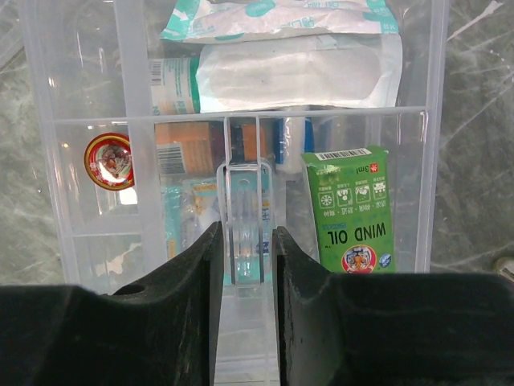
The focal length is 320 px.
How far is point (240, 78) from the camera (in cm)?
12.5
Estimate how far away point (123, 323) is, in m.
0.045
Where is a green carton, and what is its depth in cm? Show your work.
Location: (348, 186)
Opposite edges: (314, 213), (390, 208)
Span in the image = √((390 - 314)² + (213 - 208)²) = 76 px
True span ≈ 3.2 cm
Distance = focal length · true span / span in the image = 320 · 3.2 / 76 = 13.5 cm
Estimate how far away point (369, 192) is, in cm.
12.9
